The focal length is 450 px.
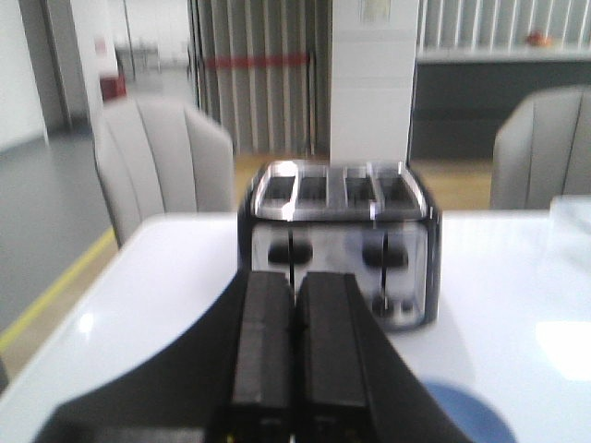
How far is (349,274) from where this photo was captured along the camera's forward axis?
0.11 metres

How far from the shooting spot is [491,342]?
1.923 ft

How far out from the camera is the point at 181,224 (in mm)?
952

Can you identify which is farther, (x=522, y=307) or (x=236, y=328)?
(x=522, y=307)

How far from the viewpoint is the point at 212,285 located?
28.55 inches

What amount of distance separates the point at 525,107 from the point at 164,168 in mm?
1326

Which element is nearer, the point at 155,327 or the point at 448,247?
the point at 155,327

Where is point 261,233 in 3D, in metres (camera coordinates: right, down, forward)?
(-0.042, 0.040, 0.550)

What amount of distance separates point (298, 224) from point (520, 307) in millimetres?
361

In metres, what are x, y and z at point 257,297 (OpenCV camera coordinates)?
(-0.009, 0.022, 0.102)

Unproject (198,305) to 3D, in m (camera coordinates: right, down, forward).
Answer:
(-0.146, 0.155, 0.674)

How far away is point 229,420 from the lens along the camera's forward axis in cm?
6.9

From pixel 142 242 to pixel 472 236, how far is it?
24.84 inches

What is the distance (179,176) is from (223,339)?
64.00 inches

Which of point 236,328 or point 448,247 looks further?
point 448,247

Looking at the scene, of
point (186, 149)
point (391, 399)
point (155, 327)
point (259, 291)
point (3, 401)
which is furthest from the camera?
point (186, 149)

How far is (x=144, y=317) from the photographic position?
0.65 metres

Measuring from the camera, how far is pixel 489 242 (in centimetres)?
84.4

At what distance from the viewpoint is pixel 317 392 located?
0.233 feet

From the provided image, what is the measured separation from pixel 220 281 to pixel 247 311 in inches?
25.88

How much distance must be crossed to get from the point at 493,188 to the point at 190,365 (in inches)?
70.96

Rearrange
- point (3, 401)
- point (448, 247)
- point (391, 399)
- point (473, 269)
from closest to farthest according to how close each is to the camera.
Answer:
point (391, 399) → point (3, 401) → point (473, 269) → point (448, 247)

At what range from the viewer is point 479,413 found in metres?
0.43
